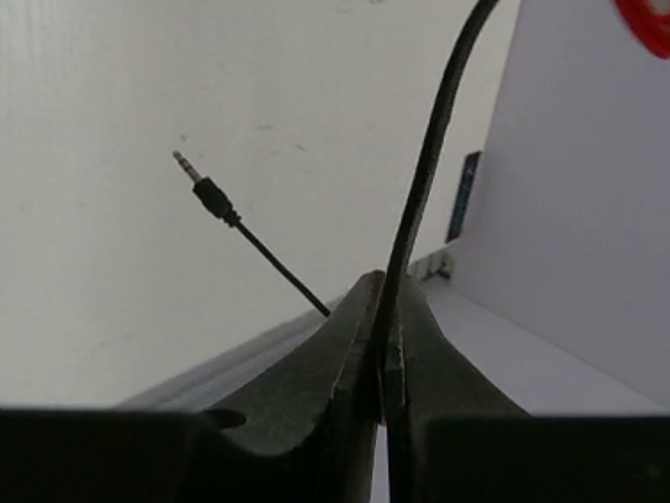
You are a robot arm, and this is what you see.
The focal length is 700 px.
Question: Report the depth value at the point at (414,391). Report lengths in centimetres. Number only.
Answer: 8.2

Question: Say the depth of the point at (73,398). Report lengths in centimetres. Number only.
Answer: 48.4

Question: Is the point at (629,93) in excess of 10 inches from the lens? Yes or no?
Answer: yes

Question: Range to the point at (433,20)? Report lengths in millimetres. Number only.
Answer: 585

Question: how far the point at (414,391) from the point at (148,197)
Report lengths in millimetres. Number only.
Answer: 395

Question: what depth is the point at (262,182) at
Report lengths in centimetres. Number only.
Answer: 52.2

